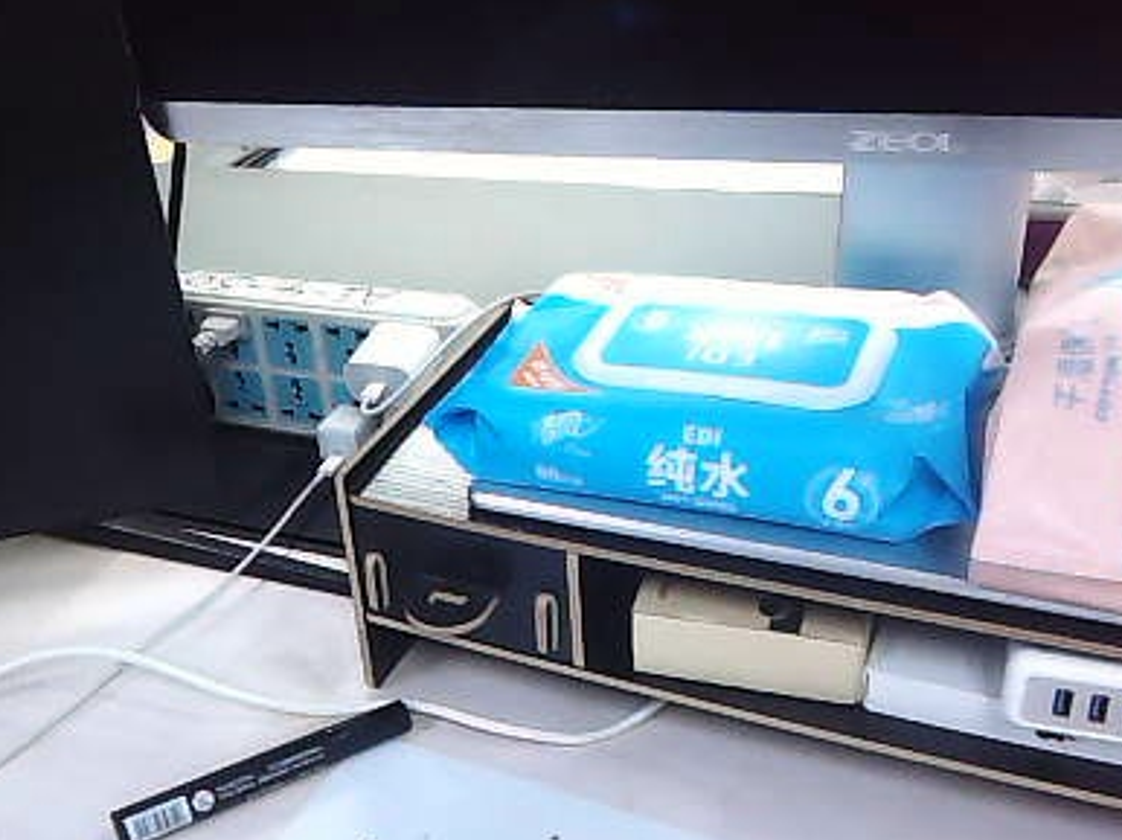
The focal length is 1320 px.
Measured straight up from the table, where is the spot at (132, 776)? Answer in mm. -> It's 0 millimeters up.
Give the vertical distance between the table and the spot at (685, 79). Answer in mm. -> Its height is 270 millimeters.
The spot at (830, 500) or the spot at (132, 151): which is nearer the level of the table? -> The spot at (830, 500) is lower.
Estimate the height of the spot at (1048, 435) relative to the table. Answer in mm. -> Its height is 172 millimeters.
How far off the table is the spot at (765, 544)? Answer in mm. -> Its height is 118 millimeters.
